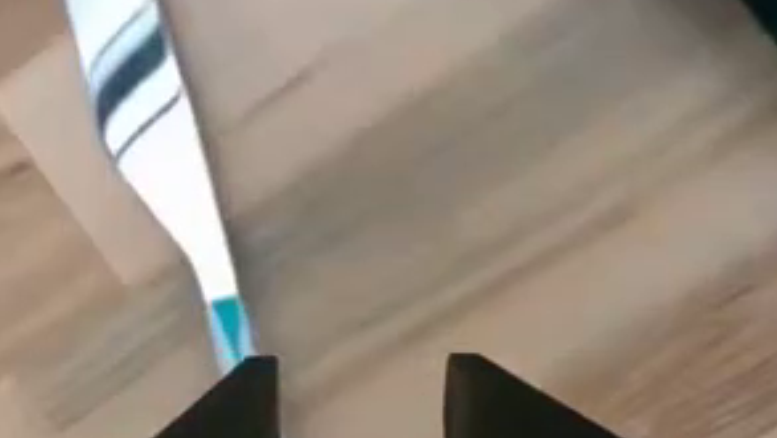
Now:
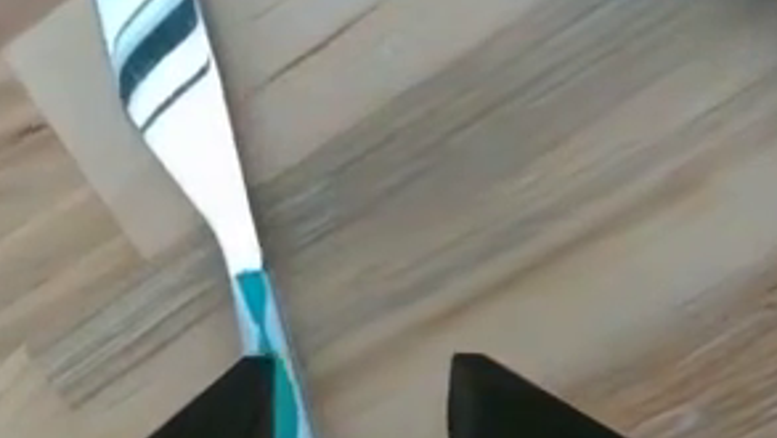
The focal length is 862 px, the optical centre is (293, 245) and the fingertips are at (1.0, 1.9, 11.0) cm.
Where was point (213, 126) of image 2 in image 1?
[187, 157]
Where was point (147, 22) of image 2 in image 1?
[120, 51]
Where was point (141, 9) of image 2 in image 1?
[114, 39]
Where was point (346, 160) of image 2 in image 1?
[314, 193]
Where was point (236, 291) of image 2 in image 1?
[212, 317]
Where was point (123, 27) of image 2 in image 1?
[98, 56]
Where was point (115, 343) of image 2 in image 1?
[98, 368]
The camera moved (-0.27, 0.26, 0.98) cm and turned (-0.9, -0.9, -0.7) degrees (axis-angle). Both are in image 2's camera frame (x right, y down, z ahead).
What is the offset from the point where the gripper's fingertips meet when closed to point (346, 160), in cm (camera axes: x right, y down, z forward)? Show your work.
Match in image 1: (314, 193)
Lens distortion: small
Corrected for the turn = (314, 193) rotated by (0.9, 0.9, 0.7) degrees = (328, 180)
Disparity in y = 180 - 160 = 20 px
Pixels from centre = 180 - 245 = -65 px
Depth = (focal length * move down - pixels from centre * move ahead) / disparity = (862 * 0.26 - (-65) * 0.98) / 20 = (224.12 - (-63.7)) / 20 = 287.82 / 20 = 14.4 cm
Right of the camera = (x - centre x) * depth / focal length = (346 - 293) * 14.4 / 862 = 0.9 cm
Down from the camera = (y - centre y) * depth / focal length = (160 - 245) * 14.4 / 862 = -1.4 cm
From the fingertips = (right, down, depth) - fingertips = (0.9, -1.4, 14.4) - (1.0, 1.9, 11.0) = (-0.1, -3.3, 3.4) cm
Between the fingers? no
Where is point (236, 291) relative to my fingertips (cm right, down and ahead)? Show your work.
Match in image 1: (212, 317)
Lens distortion: small, but the shift is too small to rely on once the turn is undone
Estimated depth: about 14.9 cm
Right of the camera = (x - centre x) * depth / focal length = (236 - 293) * 14.9 / 862 = -1.0 cm
Down from the camera = (y - centre y) * depth / focal length = (291 - 245) * 14.9 / 862 = 0.8 cm
From the fingertips = (right, down, depth) - fingertips = (-1.0, 0.8, 14.9) - (1.0, 1.9, 11.0) = (-2.0, -1.1, 3.9) cm
Between the fingers? no
